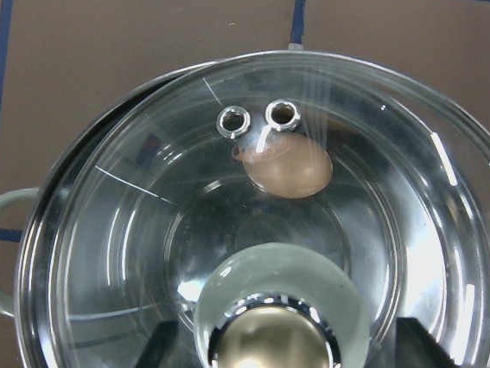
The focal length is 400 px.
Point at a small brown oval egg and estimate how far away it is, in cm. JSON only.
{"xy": [290, 167], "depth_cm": 25.2}
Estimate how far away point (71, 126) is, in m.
0.330
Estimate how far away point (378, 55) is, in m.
0.324
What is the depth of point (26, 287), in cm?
19.7
